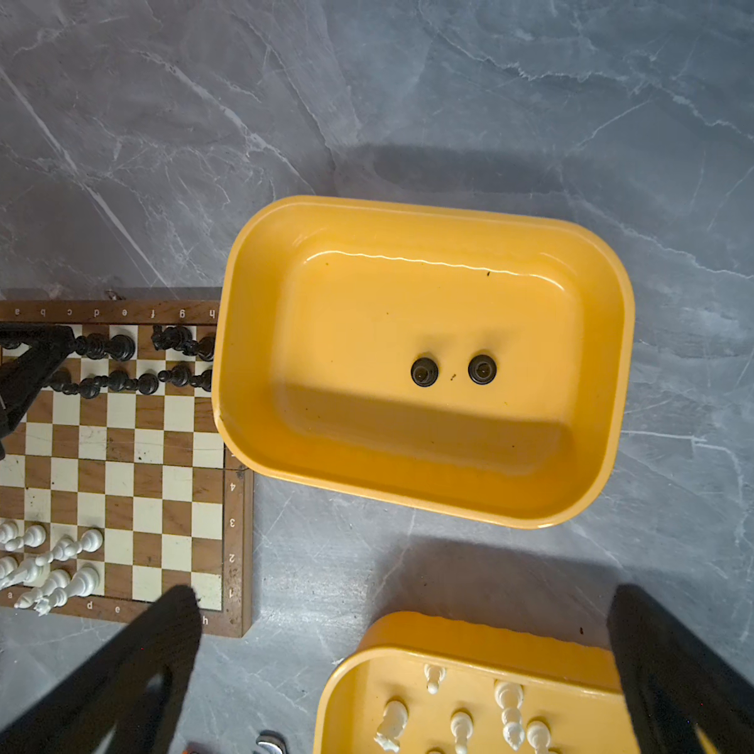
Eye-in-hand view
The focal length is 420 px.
One statement says the white pawn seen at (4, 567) is right of the image centre; another says it is left. Which should be rejected, the first or the second? Answer: The first.
Which way, left or right, would I slide the gripper in a photo edit to move it toward the white pawn? Answer: Left.
